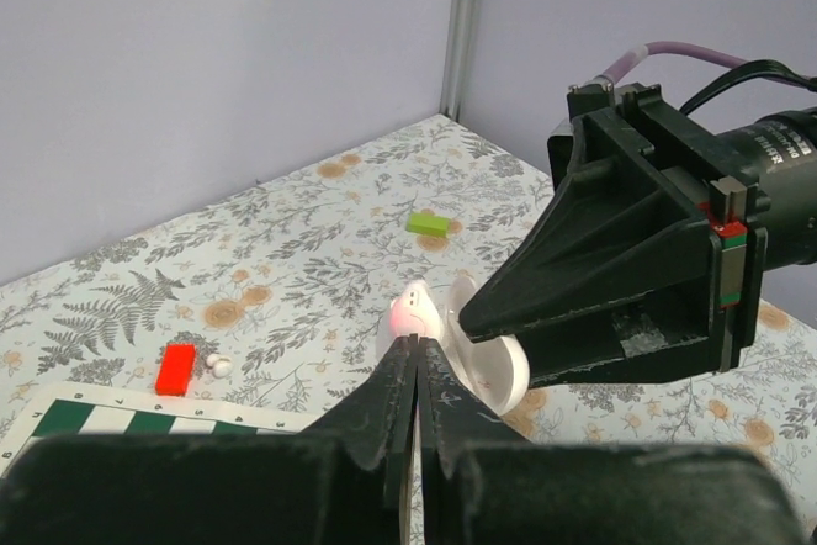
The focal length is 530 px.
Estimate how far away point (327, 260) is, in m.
0.627
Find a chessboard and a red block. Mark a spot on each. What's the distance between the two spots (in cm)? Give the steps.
Chessboard: pixel (70, 407), depth ≈ 46.5 cm
Red block: pixel (180, 354), depth ≈ 50.1 cm
Gap across the image ≈ 9.2 cm
Depth gap = 50.1 - 46.5 = 3.6 cm
Total distance = √(gap across the image² + depth gap²) = √(9.2² + 3.6²) = 9.9 cm
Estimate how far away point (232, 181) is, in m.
0.697
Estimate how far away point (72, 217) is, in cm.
57.6
